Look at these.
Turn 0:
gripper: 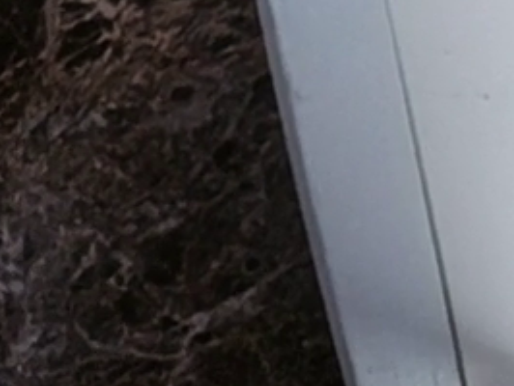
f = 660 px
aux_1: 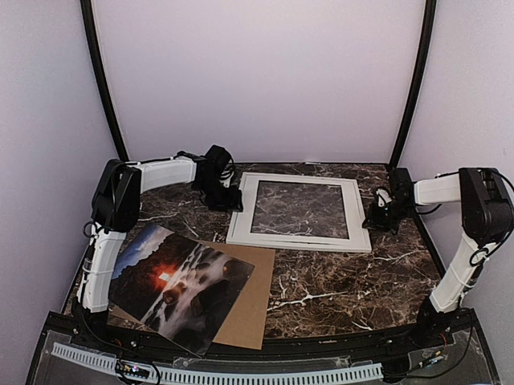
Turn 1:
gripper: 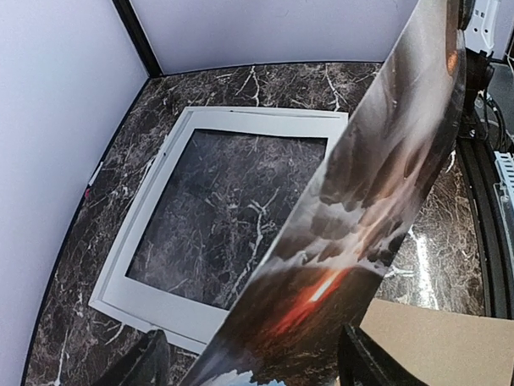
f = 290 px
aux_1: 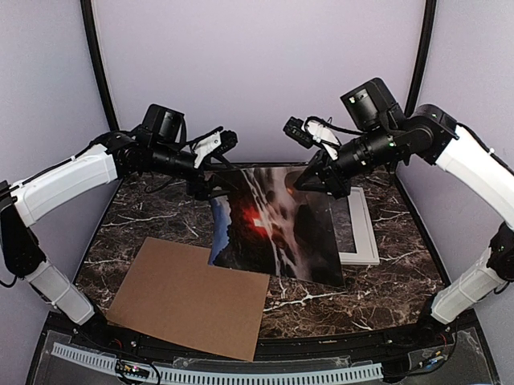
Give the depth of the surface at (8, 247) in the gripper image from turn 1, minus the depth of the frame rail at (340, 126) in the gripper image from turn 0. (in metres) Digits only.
0.270
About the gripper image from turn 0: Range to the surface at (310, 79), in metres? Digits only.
0.096
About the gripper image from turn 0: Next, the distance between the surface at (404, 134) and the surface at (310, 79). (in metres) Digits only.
0.017
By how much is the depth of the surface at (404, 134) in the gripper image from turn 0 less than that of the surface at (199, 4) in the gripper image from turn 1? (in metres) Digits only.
0.506
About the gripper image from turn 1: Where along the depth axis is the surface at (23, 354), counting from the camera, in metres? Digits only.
0.359
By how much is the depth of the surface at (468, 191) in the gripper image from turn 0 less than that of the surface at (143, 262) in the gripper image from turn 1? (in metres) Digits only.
0.321
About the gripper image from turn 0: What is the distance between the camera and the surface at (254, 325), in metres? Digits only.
0.103
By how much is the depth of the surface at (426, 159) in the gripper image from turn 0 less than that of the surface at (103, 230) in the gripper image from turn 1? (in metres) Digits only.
0.374
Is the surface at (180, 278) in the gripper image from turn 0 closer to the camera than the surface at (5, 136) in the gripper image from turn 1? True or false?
true
